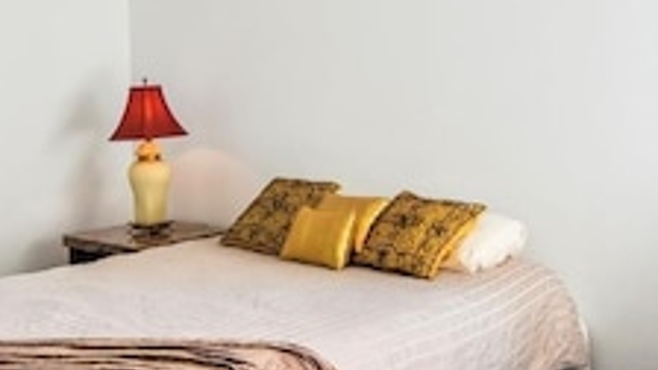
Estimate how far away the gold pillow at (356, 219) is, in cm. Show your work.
Endpoints: (312, 208), (385, 208)
Physical span: about 25.8 cm
Span in the image = 385 - 312 = 73 px
Focal length: about 840 px
Distance = focal length * physical span / span in the image = 840 * 25.8 / 73 = 296.9 cm
